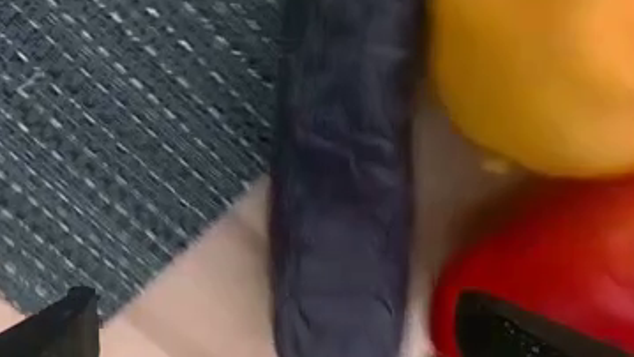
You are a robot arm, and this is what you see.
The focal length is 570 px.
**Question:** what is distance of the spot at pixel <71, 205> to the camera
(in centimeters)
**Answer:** That's 14.4 centimeters.

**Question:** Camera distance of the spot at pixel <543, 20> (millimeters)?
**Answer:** I'd estimate 98 millimeters.

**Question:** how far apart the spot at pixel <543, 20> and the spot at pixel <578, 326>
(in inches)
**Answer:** They're about 2.5 inches apart.

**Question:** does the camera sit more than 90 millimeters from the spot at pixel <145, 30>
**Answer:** yes

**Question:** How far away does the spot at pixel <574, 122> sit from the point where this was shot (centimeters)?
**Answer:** About 10.3 centimeters.

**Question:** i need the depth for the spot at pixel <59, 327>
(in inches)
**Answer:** 3.1 inches, roughly.

